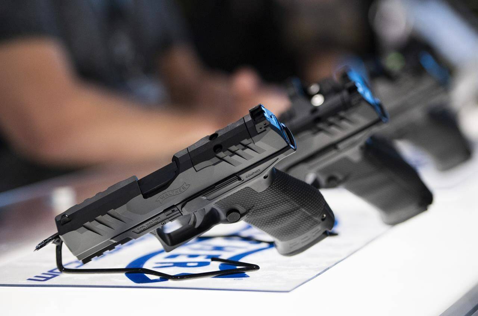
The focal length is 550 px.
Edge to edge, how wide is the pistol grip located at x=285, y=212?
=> 4.7 cm
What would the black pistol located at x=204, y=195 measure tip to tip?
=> 18.0 cm
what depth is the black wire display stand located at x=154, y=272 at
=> 36.2 cm
